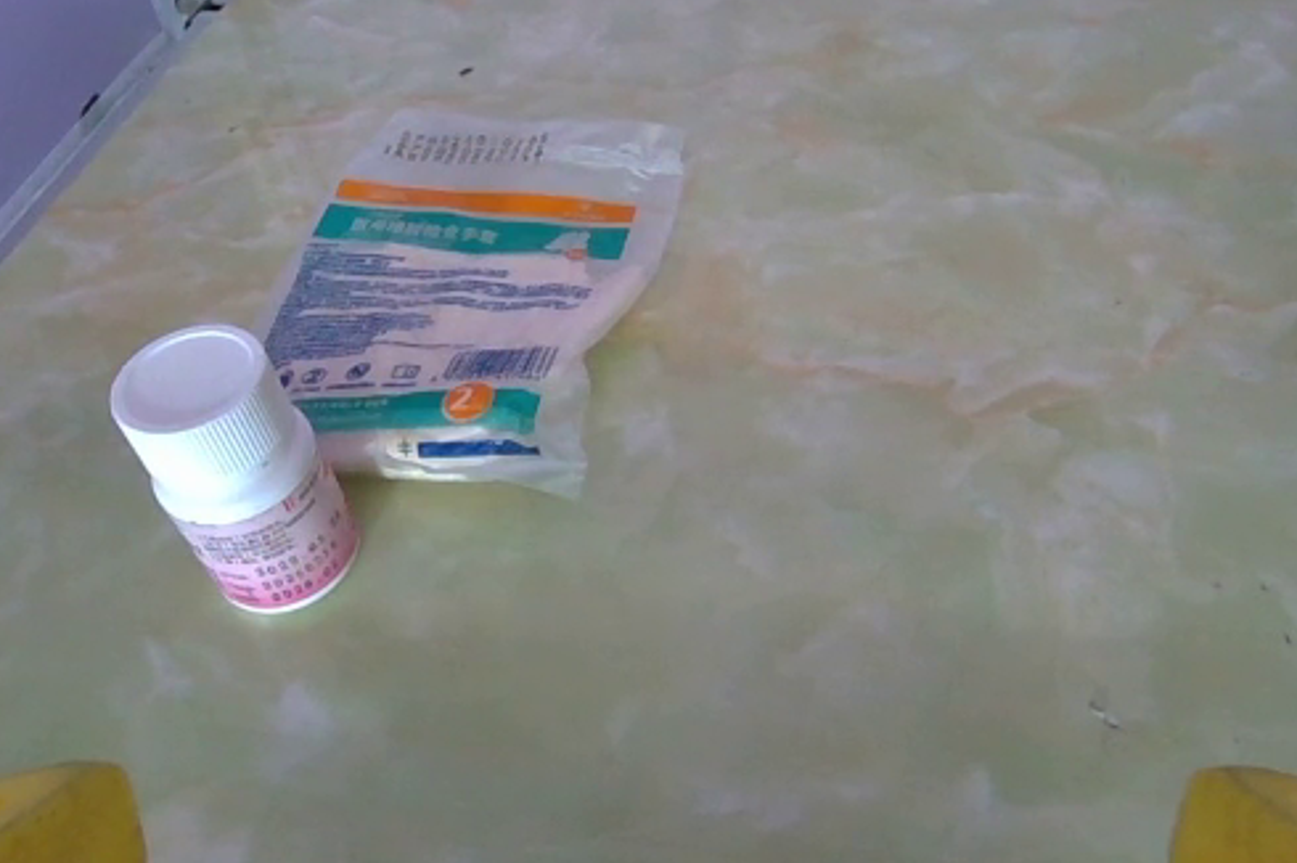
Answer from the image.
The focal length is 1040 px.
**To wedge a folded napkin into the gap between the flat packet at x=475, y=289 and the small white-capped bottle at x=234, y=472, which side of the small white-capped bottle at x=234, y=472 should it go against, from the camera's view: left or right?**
right

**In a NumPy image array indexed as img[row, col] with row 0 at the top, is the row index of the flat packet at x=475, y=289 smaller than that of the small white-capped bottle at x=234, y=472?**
yes

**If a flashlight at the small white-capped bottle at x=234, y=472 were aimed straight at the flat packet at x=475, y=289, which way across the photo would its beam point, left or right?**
right

